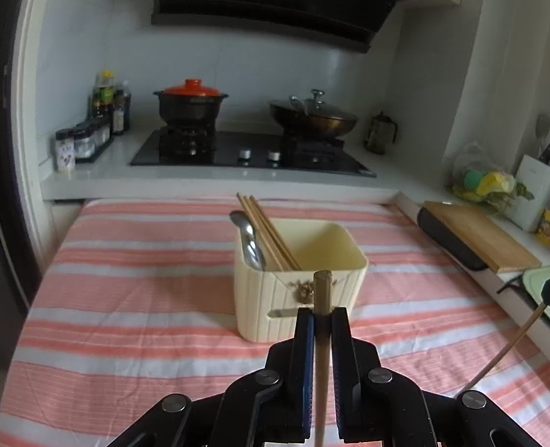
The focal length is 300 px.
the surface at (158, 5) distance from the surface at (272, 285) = 43.1 in
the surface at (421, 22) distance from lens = 38.9 in
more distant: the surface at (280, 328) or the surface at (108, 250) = The surface at (108, 250)
